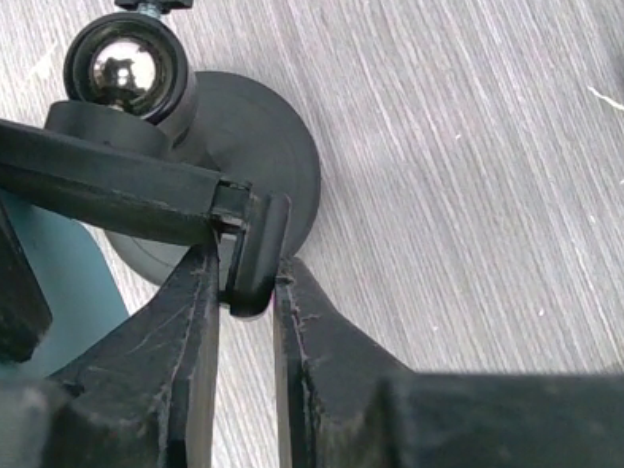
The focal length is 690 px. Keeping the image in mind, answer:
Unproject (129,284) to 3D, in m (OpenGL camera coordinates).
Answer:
(-0.093, -0.025, -0.343)

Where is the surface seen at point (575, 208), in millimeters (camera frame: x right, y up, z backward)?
(132, 13, -356)

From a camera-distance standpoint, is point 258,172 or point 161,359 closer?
point 161,359

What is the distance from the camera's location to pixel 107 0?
0.349 metres

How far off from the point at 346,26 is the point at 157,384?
30.5cm

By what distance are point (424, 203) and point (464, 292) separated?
0.048 m

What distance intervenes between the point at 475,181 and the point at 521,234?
3.5 centimetres

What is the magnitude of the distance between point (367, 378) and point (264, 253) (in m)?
0.049

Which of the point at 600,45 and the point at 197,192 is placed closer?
the point at 197,192

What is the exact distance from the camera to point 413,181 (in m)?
0.352

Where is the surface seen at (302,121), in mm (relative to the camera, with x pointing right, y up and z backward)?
(-5, 56, -340)

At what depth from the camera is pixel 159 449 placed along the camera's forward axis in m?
0.062

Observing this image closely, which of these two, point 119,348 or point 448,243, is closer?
point 119,348

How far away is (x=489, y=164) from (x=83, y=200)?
26.4 centimetres

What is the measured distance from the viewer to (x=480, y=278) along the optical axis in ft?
1.153

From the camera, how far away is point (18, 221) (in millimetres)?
136

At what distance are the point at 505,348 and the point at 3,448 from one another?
339 millimetres

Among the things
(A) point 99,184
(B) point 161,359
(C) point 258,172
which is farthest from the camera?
(C) point 258,172

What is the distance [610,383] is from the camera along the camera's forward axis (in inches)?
1.45

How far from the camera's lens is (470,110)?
1.167ft

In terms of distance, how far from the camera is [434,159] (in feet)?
1.160

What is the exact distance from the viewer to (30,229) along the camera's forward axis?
0.141 m

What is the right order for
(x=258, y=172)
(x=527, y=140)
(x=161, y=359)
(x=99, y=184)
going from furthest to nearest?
(x=527, y=140), (x=258, y=172), (x=99, y=184), (x=161, y=359)
